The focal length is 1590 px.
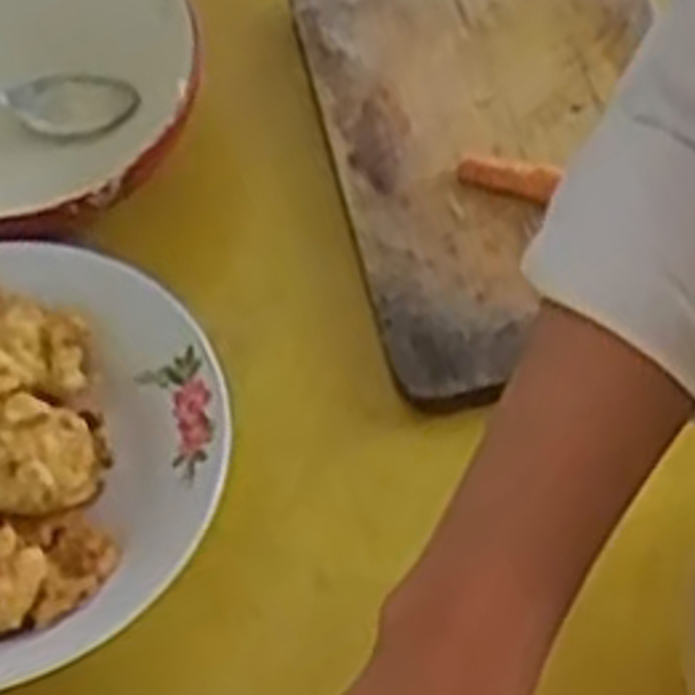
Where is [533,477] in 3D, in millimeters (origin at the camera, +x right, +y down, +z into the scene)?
(49, 35, 417)

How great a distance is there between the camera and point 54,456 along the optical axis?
63.0 cm

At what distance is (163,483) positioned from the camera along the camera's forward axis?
643 mm

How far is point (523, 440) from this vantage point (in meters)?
0.424

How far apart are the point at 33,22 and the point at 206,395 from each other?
0.758 ft

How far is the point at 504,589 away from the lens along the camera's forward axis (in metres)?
0.400

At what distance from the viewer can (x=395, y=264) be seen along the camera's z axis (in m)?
0.694

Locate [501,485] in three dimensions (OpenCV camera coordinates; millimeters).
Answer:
(41, 37, 419)

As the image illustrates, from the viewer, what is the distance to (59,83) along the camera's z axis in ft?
2.536

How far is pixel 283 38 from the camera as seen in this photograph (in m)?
0.819

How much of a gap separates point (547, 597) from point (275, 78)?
18.02 inches

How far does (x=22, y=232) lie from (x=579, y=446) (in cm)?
35.0

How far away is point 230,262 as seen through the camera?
74.0cm

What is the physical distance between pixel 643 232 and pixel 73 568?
0.968ft

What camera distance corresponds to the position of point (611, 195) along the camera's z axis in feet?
1.464

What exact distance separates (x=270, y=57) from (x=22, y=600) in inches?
12.82

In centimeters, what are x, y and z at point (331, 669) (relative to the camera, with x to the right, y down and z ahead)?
(-0.7, 13.1, 63.7)

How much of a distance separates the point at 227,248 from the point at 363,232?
0.074 m
